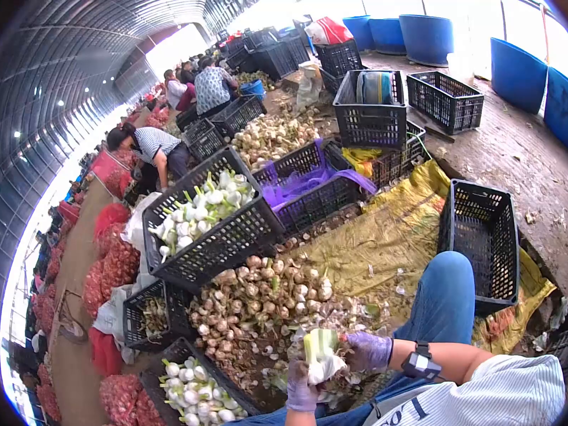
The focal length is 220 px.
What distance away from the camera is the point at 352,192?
961mm

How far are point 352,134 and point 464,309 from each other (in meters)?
0.791

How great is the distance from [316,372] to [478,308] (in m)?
0.651

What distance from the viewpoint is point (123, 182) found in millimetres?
2110

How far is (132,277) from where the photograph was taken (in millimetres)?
1374

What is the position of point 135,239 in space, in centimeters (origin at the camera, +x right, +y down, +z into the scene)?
(-86.9, 15.0, 105.6)

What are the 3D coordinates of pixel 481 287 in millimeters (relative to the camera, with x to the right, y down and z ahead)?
(769, 282, 543)

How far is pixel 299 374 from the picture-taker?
294mm

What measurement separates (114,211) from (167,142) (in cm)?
125.2

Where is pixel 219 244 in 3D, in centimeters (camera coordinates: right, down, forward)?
(-20.0, 9.6, 64.6)

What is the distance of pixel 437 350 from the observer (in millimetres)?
252

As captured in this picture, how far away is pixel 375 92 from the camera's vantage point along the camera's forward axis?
755 millimetres

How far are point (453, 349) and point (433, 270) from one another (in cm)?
20.5

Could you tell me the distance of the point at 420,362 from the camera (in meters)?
0.231

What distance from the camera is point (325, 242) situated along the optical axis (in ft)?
3.078

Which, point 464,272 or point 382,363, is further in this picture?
point 464,272

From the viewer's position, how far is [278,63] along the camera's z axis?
2362 mm

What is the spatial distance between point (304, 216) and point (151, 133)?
1.468 metres

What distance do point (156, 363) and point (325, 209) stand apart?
1.011 metres
